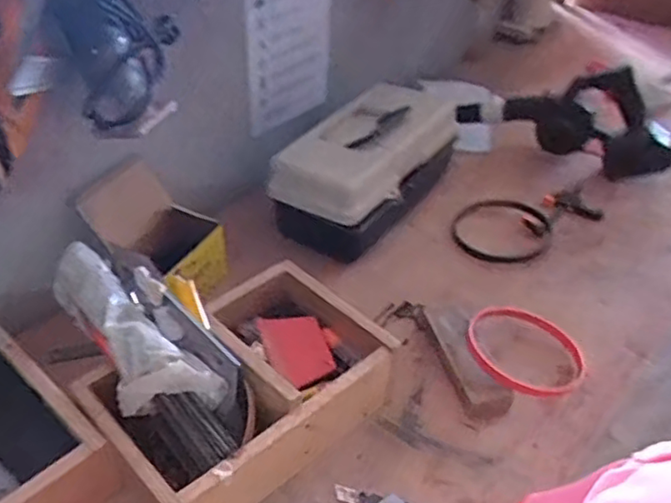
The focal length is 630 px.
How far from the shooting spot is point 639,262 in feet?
3.58

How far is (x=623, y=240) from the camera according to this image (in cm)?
111.5

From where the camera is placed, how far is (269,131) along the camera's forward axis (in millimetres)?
1181

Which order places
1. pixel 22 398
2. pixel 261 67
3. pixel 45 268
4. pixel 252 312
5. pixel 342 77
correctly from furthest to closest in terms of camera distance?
pixel 342 77 > pixel 261 67 > pixel 45 268 > pixel 252 312 > pixel 22 398

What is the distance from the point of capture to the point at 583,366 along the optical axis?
920 millimetres

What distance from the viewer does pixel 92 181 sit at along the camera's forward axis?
910mm

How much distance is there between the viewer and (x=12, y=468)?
653 mm

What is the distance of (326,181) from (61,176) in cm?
39.3

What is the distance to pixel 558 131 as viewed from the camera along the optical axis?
4.168 ft

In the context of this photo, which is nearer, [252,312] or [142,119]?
[142,119]

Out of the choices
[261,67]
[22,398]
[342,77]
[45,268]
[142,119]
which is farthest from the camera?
[342,77]

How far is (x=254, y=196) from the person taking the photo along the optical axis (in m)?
1.16

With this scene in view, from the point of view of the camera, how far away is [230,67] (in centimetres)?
102.5

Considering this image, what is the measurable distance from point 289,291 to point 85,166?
1.123 feet

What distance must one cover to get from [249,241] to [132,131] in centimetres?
38.1

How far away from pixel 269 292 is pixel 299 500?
0.910 feet

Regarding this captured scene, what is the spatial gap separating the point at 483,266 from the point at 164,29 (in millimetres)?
600

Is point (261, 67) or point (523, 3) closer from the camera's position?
point (261, 67)

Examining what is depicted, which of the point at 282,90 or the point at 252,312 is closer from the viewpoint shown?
the point at 252,312

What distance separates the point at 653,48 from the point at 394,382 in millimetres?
1217

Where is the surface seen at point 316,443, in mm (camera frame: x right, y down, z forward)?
(-23, 226, 723)

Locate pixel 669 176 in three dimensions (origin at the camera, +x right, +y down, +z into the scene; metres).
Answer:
(0.614, -0.132, 1.254)

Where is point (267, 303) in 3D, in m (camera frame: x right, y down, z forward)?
(-0.094, 0.073, 0.863)
